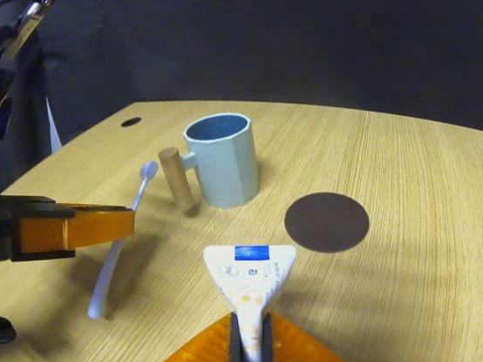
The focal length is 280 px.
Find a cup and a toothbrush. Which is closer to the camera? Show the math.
Cup: at (230, 148), depth ≈ 28.7 cm
Toothbrush: at (101, 297), depth ≈ 21.2 cm
Depths: 21.2 < 28.7
Closer: toothbrush
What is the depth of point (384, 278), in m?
0.224
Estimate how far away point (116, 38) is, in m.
0.590
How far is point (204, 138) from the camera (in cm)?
32.9
